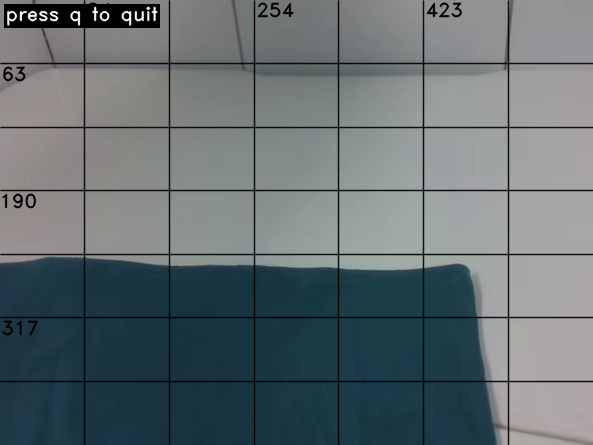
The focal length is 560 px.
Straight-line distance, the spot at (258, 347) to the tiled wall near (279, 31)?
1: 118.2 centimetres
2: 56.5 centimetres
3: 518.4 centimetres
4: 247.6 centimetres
2: 56.5 centimetres
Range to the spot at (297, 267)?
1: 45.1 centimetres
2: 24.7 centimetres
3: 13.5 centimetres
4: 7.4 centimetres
1: 45.1 centimetres
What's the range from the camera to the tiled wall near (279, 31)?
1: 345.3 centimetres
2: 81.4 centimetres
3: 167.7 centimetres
2: 81.4 centimetres
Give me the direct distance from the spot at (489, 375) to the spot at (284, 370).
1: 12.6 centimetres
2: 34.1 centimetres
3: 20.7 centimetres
1: 12.6 centimetres
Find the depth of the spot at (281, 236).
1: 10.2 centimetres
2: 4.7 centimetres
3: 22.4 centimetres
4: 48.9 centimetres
4: 48.9 centimetres
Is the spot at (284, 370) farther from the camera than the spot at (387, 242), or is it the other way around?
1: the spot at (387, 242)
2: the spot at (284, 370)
1: the spot at (387, 242)
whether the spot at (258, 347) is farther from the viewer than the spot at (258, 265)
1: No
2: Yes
1: No
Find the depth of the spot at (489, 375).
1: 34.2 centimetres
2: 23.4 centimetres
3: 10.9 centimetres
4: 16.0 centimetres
1: 34.2 centimetres
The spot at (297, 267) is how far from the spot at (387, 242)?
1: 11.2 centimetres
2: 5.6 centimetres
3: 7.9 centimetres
3: 7.9 centimetres
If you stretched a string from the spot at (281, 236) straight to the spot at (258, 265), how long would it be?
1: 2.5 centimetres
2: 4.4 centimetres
2: 4.4 centimetres
